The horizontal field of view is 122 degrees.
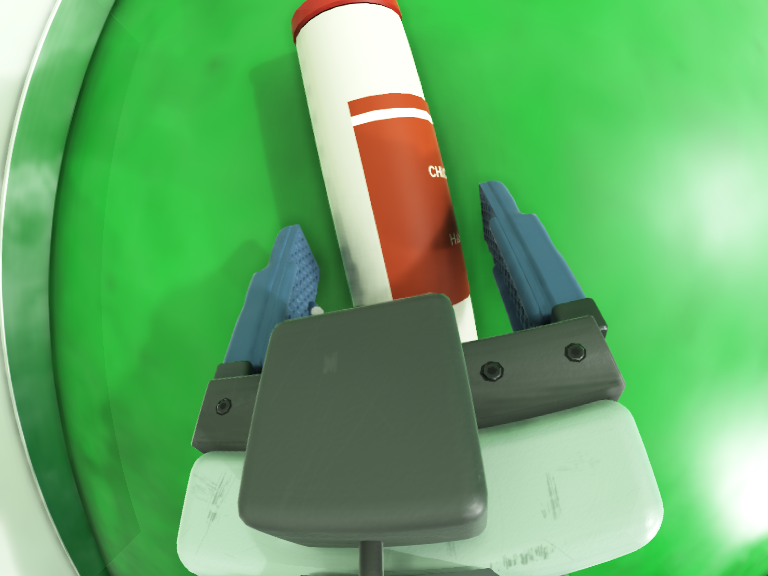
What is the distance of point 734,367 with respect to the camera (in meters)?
0.171

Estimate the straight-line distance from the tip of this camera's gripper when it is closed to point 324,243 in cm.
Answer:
5.4

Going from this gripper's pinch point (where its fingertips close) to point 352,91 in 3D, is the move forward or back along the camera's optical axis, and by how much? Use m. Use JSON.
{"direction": "back", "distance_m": 0.027}

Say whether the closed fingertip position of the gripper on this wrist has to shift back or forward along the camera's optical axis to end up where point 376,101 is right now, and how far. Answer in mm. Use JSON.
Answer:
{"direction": "back", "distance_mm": 27}

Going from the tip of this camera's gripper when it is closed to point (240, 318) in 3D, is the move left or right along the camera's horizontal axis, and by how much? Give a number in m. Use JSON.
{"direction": "left", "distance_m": 0.052}

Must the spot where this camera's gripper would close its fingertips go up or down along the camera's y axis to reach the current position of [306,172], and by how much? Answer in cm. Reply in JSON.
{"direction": "up", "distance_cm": 3.8}

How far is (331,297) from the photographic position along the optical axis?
0.657ft

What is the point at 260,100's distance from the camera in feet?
0.612

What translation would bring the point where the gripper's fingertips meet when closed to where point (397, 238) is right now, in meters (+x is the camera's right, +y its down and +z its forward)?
(0.001, 0.007, -0.019)

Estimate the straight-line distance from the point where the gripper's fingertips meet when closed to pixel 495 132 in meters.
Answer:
0.081

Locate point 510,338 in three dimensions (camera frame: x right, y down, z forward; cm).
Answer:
(2.6, 1.1, 7.2)

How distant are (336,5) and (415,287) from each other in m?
0.129

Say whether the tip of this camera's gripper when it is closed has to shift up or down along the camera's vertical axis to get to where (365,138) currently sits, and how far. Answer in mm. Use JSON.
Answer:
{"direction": "up", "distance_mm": 32}

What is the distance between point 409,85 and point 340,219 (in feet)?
0.213

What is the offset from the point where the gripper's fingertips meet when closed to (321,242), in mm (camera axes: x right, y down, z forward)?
(-39, 1, 40)

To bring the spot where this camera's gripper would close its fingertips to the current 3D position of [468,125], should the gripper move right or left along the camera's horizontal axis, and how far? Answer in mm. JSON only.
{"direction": "right", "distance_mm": 41}

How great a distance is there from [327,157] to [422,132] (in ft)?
0.134

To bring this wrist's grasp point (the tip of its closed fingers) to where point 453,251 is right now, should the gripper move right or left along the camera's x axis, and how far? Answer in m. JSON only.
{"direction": "right", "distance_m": 0.025}

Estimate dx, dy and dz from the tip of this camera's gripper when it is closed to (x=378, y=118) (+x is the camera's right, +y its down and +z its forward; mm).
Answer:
(-6, -40, -26)

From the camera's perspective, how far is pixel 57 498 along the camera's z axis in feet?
0.822
